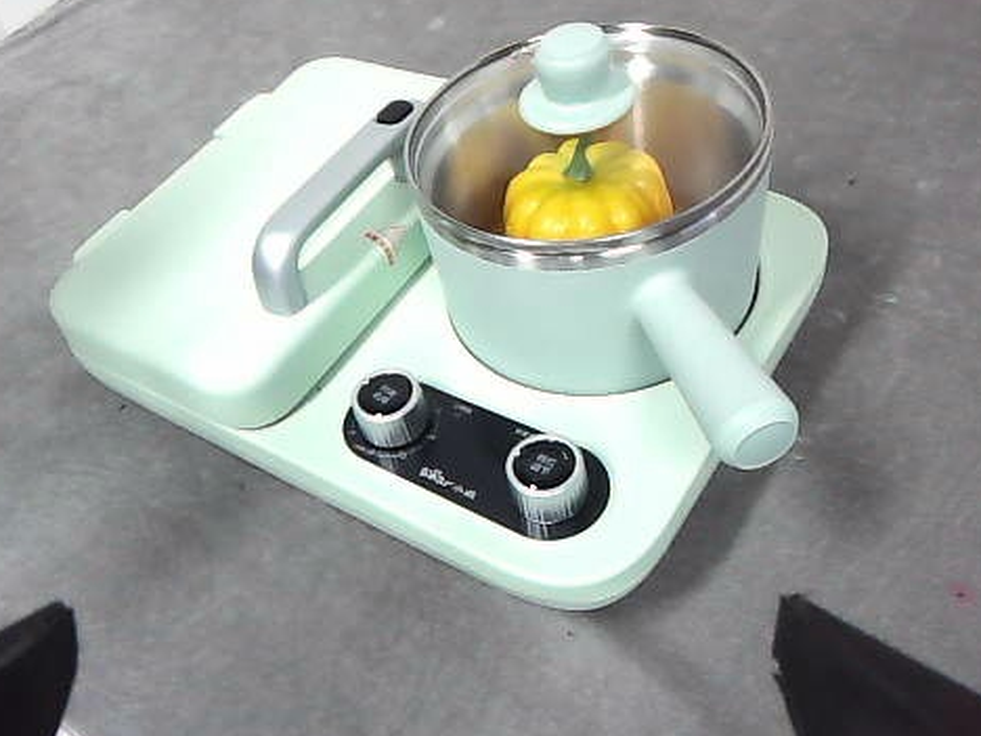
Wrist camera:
The gripper-frame move from the fingertips to the lid near (596, 114) is 2.8 inches to the right, 1.7 inches up and 11.7 inches forward.
The left-right offset of the small steamer near (575, 313) with respect to the end effector is 2.5 inches to the right.
From the lens, the small steamer near (575, 313) is about 15.5 inches away.
